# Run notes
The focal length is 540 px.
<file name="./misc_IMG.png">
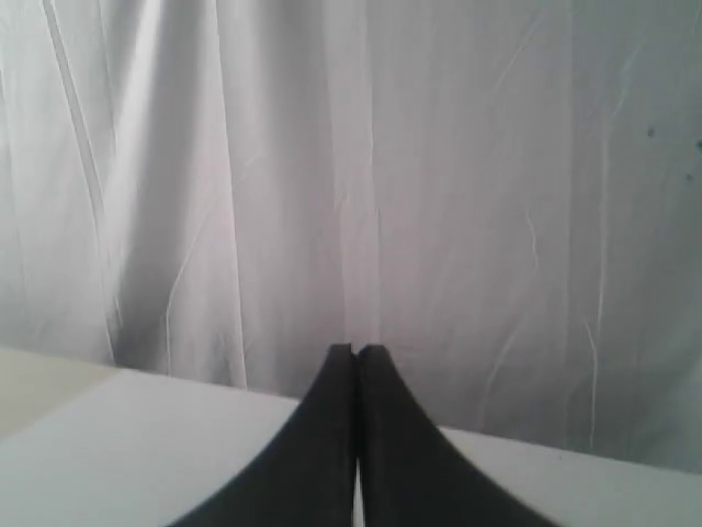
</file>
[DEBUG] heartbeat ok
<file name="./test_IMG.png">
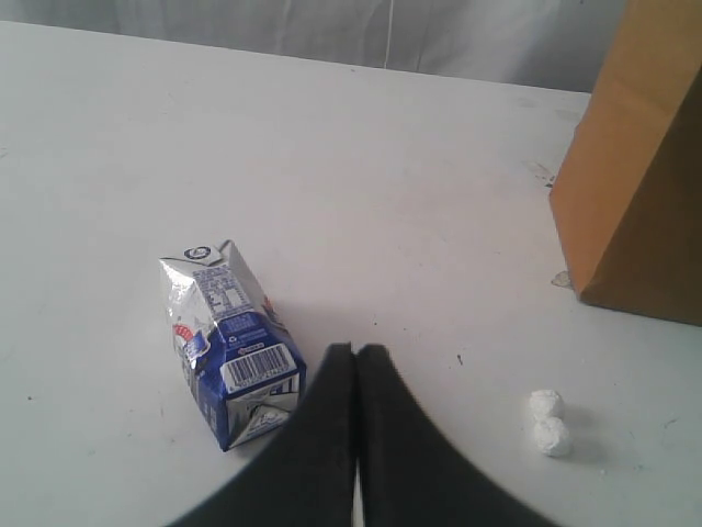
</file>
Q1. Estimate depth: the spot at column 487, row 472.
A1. 26.8 centimetres

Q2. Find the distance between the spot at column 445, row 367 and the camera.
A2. 31.9 centimetres

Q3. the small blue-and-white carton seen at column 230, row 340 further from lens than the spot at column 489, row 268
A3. no

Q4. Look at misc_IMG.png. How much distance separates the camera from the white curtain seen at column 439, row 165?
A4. 76.4 centimetres

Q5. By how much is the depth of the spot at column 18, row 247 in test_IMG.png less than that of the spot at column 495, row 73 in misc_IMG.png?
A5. 35.9 centimetres

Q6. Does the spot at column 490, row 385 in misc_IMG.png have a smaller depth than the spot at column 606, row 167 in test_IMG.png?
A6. no

